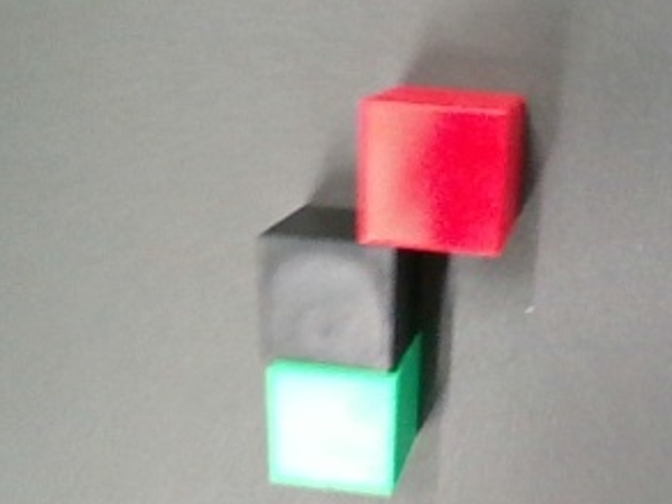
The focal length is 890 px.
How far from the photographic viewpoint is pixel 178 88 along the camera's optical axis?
10.17 inches

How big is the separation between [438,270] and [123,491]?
12.9cm

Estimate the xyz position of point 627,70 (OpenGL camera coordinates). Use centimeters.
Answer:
(7.4, 4.6, -22.5)

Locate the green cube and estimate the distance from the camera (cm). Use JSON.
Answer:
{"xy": [339, 424], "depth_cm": 22.9}

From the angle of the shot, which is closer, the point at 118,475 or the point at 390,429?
the point at 390,429

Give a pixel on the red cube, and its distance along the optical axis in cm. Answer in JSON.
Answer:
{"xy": [443, 171], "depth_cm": 20.5}

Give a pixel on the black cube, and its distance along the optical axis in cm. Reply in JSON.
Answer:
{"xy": [332, 295], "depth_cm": 22.2}

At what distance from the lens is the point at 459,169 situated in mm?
204

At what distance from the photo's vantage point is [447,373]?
0.838ft

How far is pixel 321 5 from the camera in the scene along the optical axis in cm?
24.3

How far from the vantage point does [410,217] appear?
210mm

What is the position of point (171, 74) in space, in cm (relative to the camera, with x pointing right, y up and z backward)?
(-4.3, 4.7, -25.8)

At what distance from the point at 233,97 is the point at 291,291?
0.061 meters

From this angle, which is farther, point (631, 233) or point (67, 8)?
point (67, 8)

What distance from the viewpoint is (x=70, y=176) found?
0.273 metres

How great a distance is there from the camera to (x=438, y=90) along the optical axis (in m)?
0.231

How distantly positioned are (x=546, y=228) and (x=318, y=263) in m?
0.064

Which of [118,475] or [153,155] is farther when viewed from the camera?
[118,475]

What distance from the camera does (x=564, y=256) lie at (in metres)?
0.239
